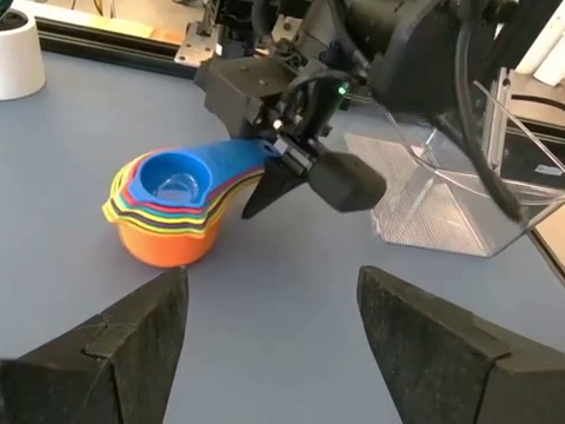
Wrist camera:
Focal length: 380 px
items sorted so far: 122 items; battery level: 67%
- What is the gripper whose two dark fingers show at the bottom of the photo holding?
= It isn't holding anything; its fingers are open with only empty table between them.
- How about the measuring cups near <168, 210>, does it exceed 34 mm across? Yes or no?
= yes
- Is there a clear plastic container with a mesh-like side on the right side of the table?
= Yes, there is.
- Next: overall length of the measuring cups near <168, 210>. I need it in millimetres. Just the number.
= 105
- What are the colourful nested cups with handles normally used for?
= Measuring out cooking ingredients.
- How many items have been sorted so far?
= So far, 122 items have been sorted.
